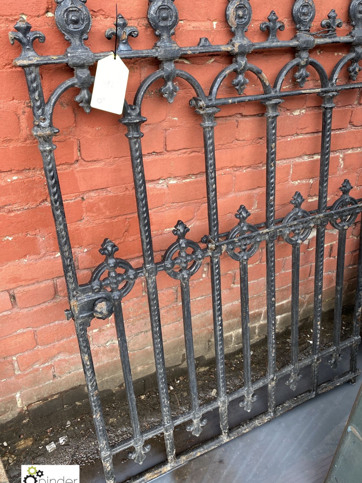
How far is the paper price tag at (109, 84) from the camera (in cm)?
109.0
